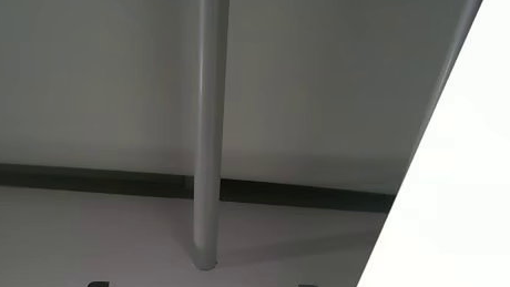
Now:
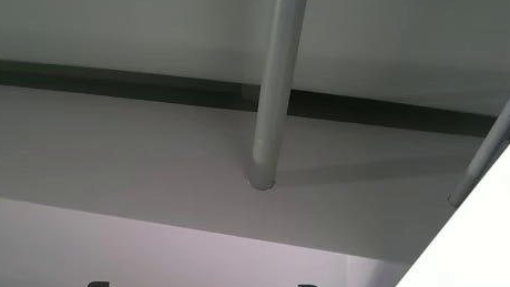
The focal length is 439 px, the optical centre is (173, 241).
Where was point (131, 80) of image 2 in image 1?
[84, 175]
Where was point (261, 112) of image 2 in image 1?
[196, 198]
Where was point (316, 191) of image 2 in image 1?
[254, 268]
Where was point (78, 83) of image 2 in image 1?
[35, 179]
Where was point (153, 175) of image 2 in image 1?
[105, 262]
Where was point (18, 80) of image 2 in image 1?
out of view
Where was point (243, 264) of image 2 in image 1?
out of view
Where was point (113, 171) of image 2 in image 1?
[67, 259]
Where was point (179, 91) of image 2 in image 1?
[128, 183]
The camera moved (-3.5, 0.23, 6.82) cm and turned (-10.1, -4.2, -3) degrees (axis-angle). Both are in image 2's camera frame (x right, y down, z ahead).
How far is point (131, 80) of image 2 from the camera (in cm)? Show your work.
Same point in image 1: (84, 175)
Lens distortion: small
Corrected for the turn = (84, 175) rotated by (10.1, 4.2, 3) degrees = (120, 90)
Parallax in x = 120 − 131 = -11 px
Pixels from centre = 120 − 173 = -53 px
Depth = (focal length × move right − pixels from centre × move ahead) / parallax = (439 × (-3.5) − (-53) × 6.82) / (-11) = (-1536.5 − (-361.46)) / (-11) = -1175.04 / (-11) = 106.8 cm
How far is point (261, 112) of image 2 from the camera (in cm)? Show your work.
Same point in image 1: (196, 198)
Lens distortion: small
Corrected for the turn = (196, 198) rotated by (10.1, 4.2, 3) degrees = (234, 119)
Parallax in x = 234 − 261 = -27 px
Pixels from centre = 234 − 173 = 61 px
Depth = (focal length × move right − pixels from centre × move ahead) / parallax = (439 × (-3.5) − 61 × 6.82) / (-27) = (-1536.5 − 416.02) / (-27) = -1952.52 / (-27) = 72.3 cm
